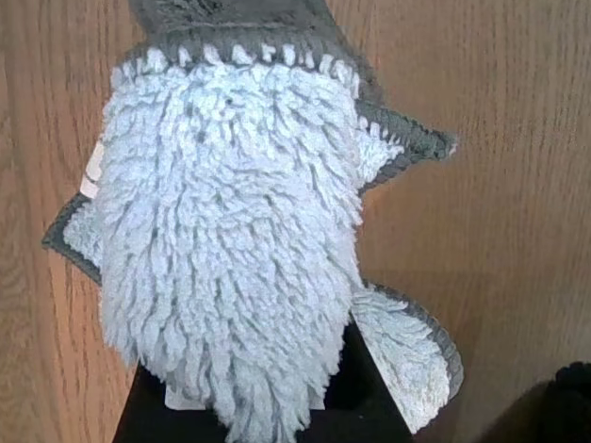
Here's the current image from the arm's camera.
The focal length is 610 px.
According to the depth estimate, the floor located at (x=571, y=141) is 49.3 cm from the camera.
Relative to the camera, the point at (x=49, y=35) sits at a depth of 39.5 cm.
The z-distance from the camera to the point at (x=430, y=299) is 52.9 cm.
